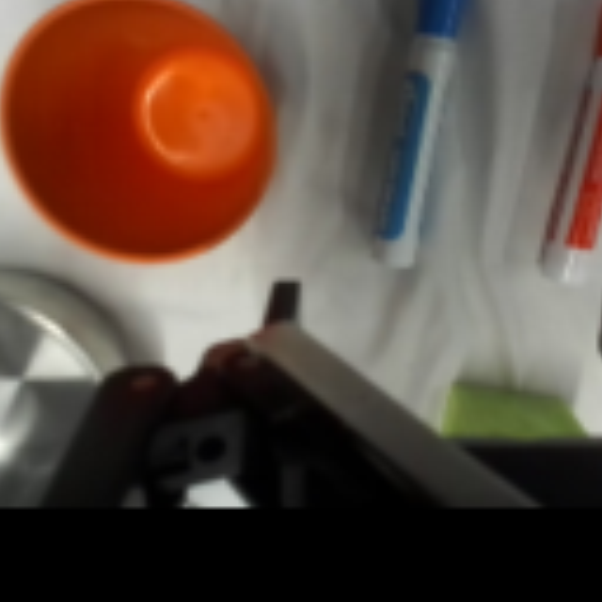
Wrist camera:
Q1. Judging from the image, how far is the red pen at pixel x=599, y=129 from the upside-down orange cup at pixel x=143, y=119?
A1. Around 18.1 cm.

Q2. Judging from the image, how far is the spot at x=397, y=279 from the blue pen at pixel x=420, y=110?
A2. Around 7.5 cm.

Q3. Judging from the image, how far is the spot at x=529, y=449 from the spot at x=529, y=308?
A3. Around 17.5 cm.

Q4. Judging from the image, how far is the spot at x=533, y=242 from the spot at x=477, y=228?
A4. Around 2.5 cm.

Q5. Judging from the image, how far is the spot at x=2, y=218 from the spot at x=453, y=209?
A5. Around 19.3 cm.

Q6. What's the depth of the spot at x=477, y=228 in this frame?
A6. Around 23.7 cm.

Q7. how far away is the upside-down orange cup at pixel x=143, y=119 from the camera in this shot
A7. Around 22.9 cm.

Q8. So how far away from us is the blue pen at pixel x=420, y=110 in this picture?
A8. Around 20.8 cm.

